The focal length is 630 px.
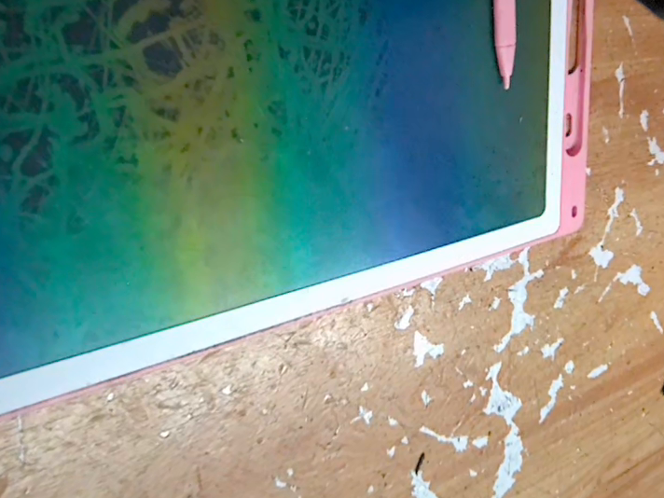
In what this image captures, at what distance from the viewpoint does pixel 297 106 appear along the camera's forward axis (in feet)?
0.62

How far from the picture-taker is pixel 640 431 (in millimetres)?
331

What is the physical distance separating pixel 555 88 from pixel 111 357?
7.02 inches

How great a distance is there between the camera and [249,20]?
6.96 inches

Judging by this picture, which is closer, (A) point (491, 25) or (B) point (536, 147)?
(A) point (491, 25)

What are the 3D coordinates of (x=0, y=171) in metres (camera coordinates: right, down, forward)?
(-0.076, -0.018, 0.162)

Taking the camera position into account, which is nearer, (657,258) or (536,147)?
(536,147)

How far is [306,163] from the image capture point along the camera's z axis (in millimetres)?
196

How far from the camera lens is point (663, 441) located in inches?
13.57

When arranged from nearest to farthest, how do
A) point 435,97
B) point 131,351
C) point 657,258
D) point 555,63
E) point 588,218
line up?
point 131,351, point 435,97, point 555,63, point 588,218, point 657,258

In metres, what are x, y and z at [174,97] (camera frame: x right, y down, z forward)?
(-0.040, -0.039, 0.174)

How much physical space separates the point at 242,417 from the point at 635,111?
204 mm

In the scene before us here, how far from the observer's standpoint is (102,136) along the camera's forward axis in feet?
0.56

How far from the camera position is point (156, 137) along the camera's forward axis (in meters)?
0.17

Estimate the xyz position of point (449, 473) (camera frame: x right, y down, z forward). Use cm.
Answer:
(5.1, 8.7, 26.5)

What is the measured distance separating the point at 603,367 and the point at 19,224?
0.26m

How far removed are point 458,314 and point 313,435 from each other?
0.07 m

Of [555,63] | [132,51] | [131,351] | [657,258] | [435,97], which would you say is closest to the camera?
[132,51]

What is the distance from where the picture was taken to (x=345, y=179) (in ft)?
0.67

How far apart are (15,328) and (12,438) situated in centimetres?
3.0

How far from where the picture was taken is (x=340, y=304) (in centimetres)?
21.8

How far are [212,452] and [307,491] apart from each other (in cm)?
4.1

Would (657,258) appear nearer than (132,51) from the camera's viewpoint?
No
